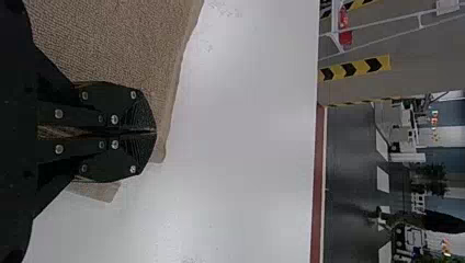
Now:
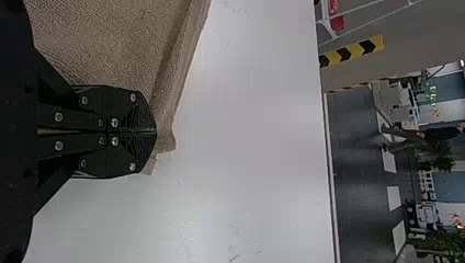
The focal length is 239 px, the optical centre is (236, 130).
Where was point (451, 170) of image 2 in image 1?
[444, 195]
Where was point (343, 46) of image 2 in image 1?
[349, 61]
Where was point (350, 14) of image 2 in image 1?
[359, 30]
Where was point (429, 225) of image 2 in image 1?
[416, 248]
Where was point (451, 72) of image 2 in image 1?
[454, 99]
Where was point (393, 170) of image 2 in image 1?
[386, 190]
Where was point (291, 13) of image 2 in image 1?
[292, 24]
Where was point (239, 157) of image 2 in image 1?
[207, 181]
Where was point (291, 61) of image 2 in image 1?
[285, 76]
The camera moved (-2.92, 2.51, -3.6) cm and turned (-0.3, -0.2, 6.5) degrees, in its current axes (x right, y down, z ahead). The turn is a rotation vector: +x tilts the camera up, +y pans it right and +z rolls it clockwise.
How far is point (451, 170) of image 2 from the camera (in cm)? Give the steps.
Same point in image 1: (444, 195)
Lens distortion: small
Corrected for the turn = (444, 195) rotated by (0.3, 0.2, -6.5) degrees = (451, 170)
Shift in x = 451 - 451 = 0 px, too small to triangulate
Depth by eye ≈ 1105.5 cm
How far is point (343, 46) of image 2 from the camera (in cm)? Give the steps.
Same point in image 1: (349, 61)
Lens distortion: small
Corrected for the turn = (349, 61) rotated by (0.3, 0.2, -6.5) degrees = (342, 47)
Shift in x = 342 - 343 = -1 px, too small to triangulate
Depth by eye ≈ 210.1 cm
